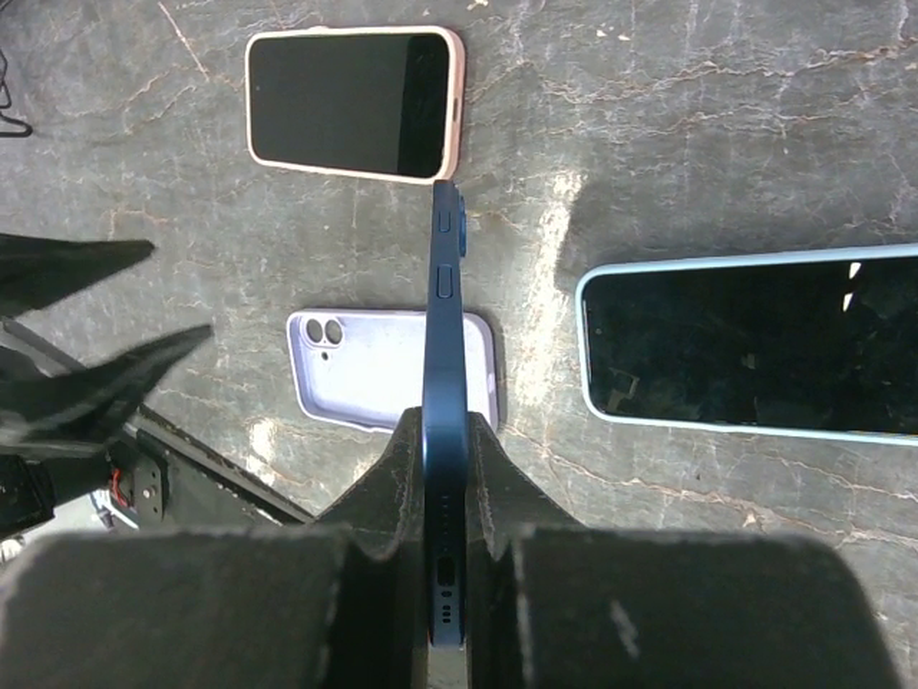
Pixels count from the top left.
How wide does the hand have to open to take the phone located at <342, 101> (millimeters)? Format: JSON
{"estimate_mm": 75}
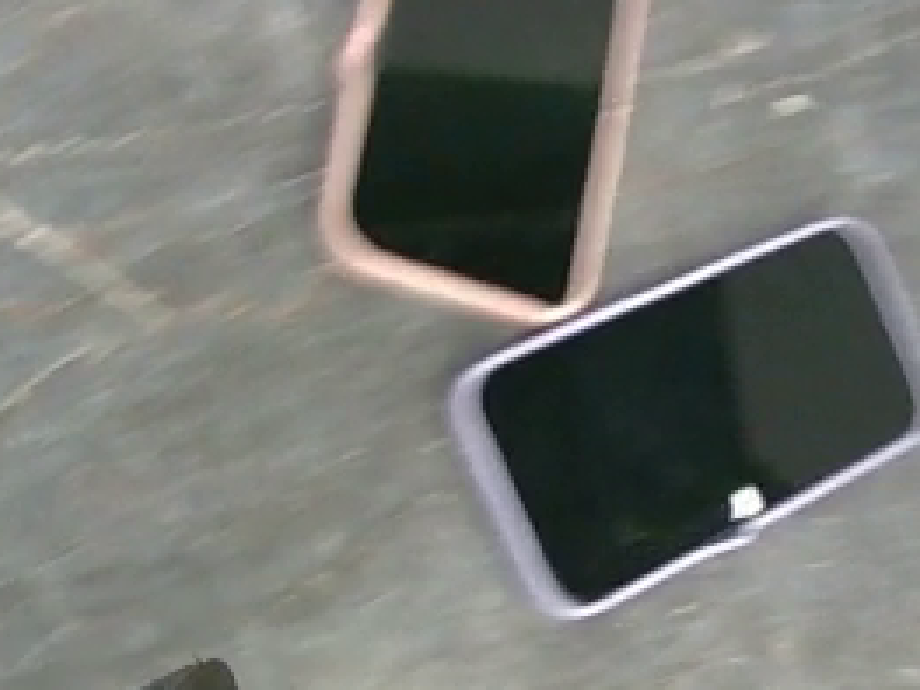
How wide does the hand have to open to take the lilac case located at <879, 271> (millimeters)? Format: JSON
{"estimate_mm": 78}
